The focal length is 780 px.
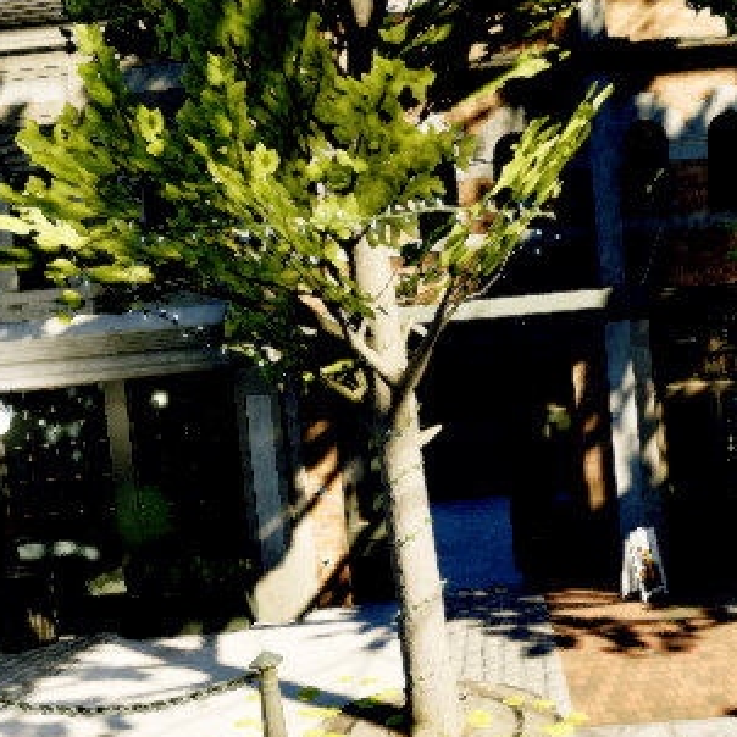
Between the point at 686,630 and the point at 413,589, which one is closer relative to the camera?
the point at 413,589

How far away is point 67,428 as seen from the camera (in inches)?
388

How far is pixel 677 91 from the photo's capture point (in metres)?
9.11

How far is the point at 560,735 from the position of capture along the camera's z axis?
4.98 meters

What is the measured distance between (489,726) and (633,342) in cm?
523

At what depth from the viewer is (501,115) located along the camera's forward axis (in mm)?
9407

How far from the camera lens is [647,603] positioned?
26.5 feet

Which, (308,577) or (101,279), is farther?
(308,577)

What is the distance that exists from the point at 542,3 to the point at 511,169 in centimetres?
330

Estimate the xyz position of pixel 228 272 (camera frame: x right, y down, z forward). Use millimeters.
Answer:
(-764, -520, 4681)

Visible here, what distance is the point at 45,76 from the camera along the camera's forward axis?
9.94 meters

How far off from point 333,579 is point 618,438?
12.7 ft

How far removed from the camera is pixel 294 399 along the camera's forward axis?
9.53m

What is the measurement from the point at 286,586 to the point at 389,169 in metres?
5.88

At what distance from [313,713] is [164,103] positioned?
6991mm

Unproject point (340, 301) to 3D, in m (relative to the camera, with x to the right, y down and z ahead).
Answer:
(-0.12, -0.34, 4.34)

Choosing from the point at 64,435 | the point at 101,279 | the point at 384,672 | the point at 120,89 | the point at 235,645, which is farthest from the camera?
the point at 64,435

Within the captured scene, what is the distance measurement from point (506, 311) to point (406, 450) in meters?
1.66

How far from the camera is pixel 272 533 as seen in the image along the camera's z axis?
9.28 metres

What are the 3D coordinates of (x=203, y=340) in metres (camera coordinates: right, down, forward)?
(-1.81, -0.26, 9.32)

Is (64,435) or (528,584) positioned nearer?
(528,584)

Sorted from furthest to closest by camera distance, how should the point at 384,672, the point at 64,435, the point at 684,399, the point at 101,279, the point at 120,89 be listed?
the point at 64,435 > the point at 684,399 > the point at 384,672 > the point at 101,279 > the point at 120,89

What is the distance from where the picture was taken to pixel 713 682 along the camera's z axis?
18.7ft
